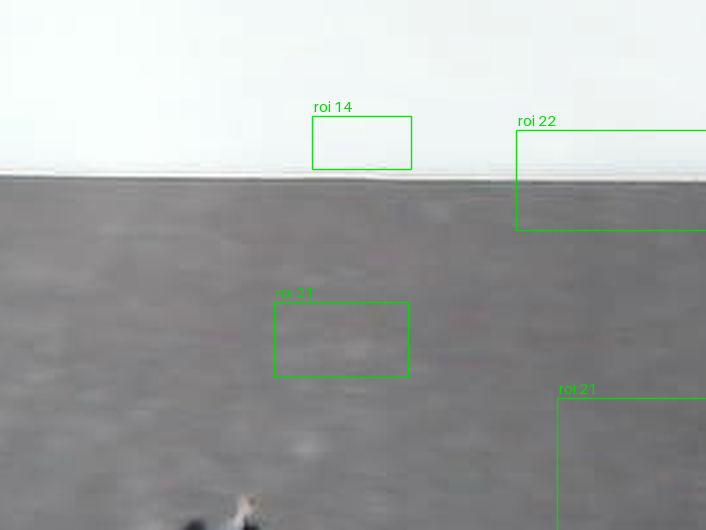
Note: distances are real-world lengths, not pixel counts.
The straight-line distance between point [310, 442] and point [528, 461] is 4.0in.
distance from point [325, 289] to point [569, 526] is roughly 8.6in
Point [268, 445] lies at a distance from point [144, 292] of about 6.2in.
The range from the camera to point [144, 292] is 26.4in.
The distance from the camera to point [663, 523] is 20.1in.
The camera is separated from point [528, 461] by 21.4in.
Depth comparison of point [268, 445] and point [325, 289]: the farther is point [325, 289].
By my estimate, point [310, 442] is 21.9in from the camera.
